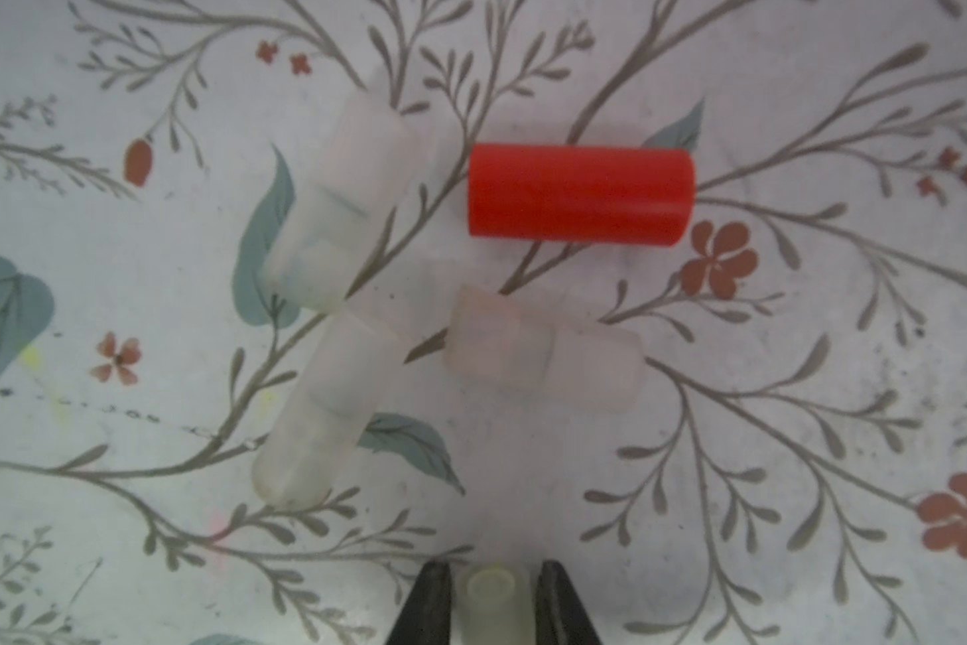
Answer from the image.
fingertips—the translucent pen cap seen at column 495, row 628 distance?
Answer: About 0.9 centimeters.
